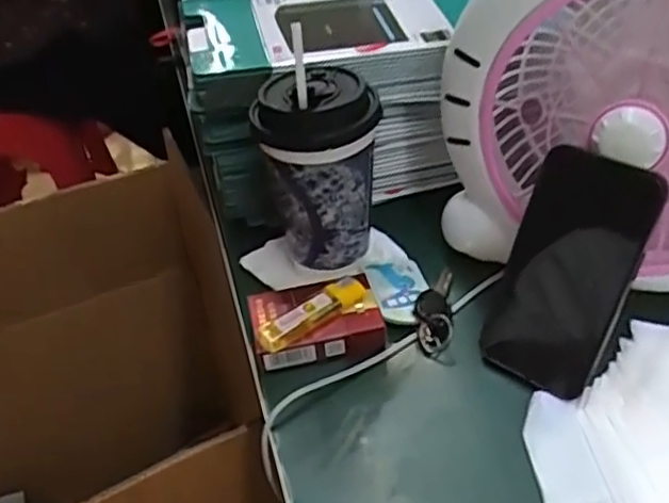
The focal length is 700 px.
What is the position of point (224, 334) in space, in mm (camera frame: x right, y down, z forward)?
(-158, 118, 1000)

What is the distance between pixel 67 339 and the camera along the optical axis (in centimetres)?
93.2

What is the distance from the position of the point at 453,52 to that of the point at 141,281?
56.3 cm

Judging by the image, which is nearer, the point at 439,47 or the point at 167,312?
the point at 439,47

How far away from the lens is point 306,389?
45.0cm

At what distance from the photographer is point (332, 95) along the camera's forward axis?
1.440ft

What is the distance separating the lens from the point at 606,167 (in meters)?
0.395

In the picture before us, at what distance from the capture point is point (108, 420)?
1069 millimetres

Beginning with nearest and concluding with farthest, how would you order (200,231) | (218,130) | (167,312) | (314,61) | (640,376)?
(640,376)
(314,61)
(218,130)
(200,231)
(167,312)

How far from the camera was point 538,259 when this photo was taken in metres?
0.435

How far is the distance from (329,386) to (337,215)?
115mm

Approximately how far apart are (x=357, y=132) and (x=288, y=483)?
0.710 ft

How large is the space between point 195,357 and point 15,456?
299 millimetres

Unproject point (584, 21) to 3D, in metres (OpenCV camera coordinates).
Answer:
(0.180, -0.165, 0.503)

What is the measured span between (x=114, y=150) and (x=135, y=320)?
0.995 metres

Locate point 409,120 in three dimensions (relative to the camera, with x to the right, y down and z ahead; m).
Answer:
(0.058, -0.101, 0.541)

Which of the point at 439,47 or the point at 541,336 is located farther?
the point at 439,47

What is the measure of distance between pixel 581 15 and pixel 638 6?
1.50 inches

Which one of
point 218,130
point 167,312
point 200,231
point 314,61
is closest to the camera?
point 314,61

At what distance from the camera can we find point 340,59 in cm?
48.6

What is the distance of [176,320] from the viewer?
964 mm

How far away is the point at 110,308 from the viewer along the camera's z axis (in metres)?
0.916

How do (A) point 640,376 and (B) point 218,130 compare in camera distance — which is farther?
(B) point 218,130
